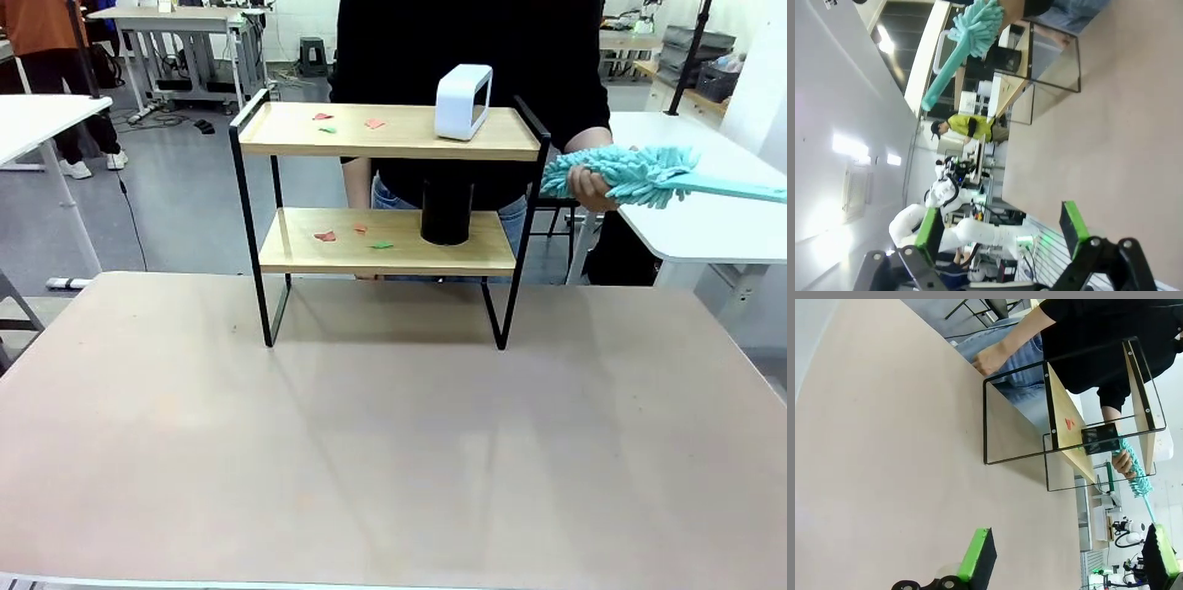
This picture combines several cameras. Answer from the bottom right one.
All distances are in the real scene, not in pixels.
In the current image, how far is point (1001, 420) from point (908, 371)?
309 mm

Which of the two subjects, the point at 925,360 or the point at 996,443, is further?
the point at 996,443

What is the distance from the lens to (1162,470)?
300.4cm

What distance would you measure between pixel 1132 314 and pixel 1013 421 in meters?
0.455

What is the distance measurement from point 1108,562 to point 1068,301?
3.124 meters

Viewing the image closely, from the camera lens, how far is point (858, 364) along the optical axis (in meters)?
0.331

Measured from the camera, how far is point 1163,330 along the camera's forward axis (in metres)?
0.604

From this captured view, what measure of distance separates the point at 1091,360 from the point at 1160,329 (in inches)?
9.29

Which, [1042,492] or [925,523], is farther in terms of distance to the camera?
[1042,492]

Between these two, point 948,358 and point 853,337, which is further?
point 948,358

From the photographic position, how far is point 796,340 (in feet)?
0.818

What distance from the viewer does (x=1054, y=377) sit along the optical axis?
59.3 cm

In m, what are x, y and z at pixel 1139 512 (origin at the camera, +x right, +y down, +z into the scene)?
(1.916, 0.851, 3.010)

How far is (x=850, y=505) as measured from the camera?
0.934ft

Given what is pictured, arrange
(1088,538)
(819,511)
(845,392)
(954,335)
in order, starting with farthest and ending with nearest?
1. (954,335)
2. (1088,538)
3. (845,392)
4. (819,511)

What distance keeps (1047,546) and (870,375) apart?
69.2cm

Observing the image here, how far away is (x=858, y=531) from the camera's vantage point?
28.5cm

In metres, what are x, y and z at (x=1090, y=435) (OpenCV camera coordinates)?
(0.290, -0.029, 0.741)

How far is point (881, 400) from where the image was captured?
1.177 ft

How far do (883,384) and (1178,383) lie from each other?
286.3cm

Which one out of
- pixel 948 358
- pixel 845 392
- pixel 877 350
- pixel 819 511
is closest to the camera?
pixel 819 511

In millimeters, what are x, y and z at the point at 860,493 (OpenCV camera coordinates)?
(-157, 58, 300)

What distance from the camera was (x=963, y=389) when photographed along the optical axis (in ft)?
1.814
